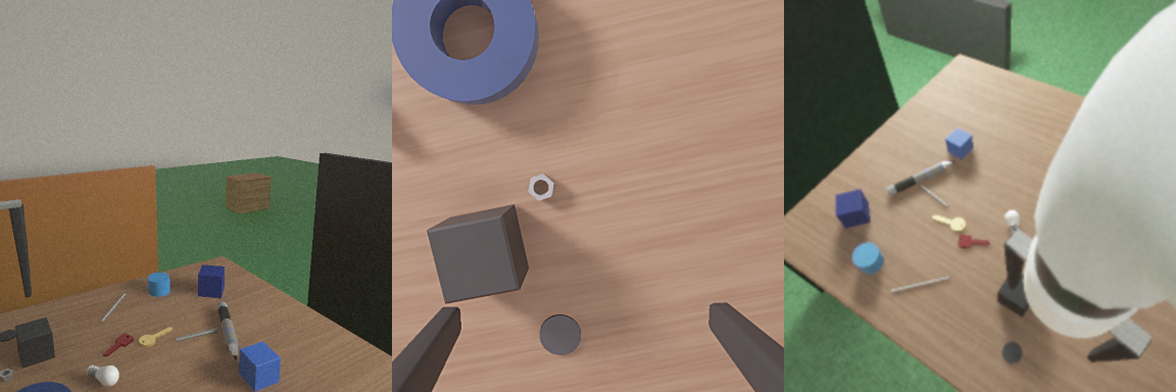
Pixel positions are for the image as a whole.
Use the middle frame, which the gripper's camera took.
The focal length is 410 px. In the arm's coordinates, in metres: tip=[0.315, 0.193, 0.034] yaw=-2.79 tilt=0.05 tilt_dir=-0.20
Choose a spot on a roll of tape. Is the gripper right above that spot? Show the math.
Roll of tape: at (474, 75)
Where the gripper would land: (583, 263)
Offset right in the image ≈ -0.053 m
Offset up in the image ≈ 0.102 m
Image right, in the arm's axes = (cos(yaw), sin(yaw)) = (cos(-2.79), sin(-2.79)) = (-0.939, -0.344)
Image up, in the arm's axes = (-sin(yaw), cos(yaw)) = (0.344, -0.939)
Move = offset right × image right + offset up × image up = -0.053 × (-0.939, -0.344) + 0.102 × (0.344, -0.939) = (0.085, -0.078) m
Goal = tip + move = (0.315, 0.193) + (0.085, -0.078) = (0.400, 0.115) m
Distance to move = √(0.085² + (-0.078)²) = 0.115 m
Lined up (within 0.02 m)? 0.115 ≥ 0.02, so no
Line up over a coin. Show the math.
Coin: at (560, 334)
Where the gripper would land: (583, 263)
Offset right in the image ≈ -0.014 m
Offset up in the image ≈ -0.042 m
Image right, in the arm's axes = (cos(yaw), sin(yaw)) = (cos(-2.79), sin(-2.79)) = (-0.939, -0.344)
Image up, in the arm's axes = (-sin(yaw), cos(yaw)) = (0.344, -0.939)
Move = offset right × image right + offset up × image up = -0.014 × (-0.939, -0.344) + (-0.042) × (0.344, -0.939) = (-0.001, 0.044) m
Goal = tip + move = (0.315, 0.193) + (-0.001, 0.044) = (0.314, 0.237) m
Distance to move = √((-0.001)² + 0.044²) = 0.044 m
Lined up to begin with (within 0.02 m)? 0.044 ≥ 0.02, so no
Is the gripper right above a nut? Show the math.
Nut: at (535, 192)
Where the gripper would land: (583, 263)
Offset right in the image ≈ -0.025 m
Offset up in the image ≈ 0.041 m
Image right, in the arm's axes = (cos(yaw), sin(yaw)) = (cos(-2.79), sin(-2.79)) = (-0.939, -0.344)
Image up, in the arm's axes = (-sin(yaw), cos(yaw)) = (0.344, -0.939)
Move = offset right × image right + offset up × image up = -0.025 × (-0.939, -0.344) + 0.041 × (0.344, -0.939) = (0.038, -0.030) m
Goal = tip + move = (0.315, 0.193) + (0.038, -0.030) = (0.353, 0.163) m
Distance to move = √(0.038² + (-0.030)²) = 0.048 m
Lined up (within 0.02 m)? 0.048 ≥ 0.02, so no
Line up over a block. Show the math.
Block: at (478, 254)
Where the gripper would land: (583, 263)
Offset right in the image ≈ -0.050 m
Offset up in the image ≈ 0.015 m
Image right, in the arm's axes = (cos(yaw), sin(yaw)) = (cos(-2.79), sin(-2.79)) = (-0.939, -0.344)
Image up, in the arm's axes = (-sin(yaw), cos(yaw)) = (0.344, -0.939)
Move = offset right × image right + offset up × image up = -0.050 × (-0.939, -0.344) + 0.015 × (0.344, -0.939) = (0.052, 0.003) m
Goal = tip + move = (0.315, 0.193) + (0.052, 0.003) = (0.367, 0.196) m
Distance to move = √(0.052² + 0.003²) = 0.052 m
Lined up to begin with (within 0.02 m)? 0.052 ≥ 0.02, so no
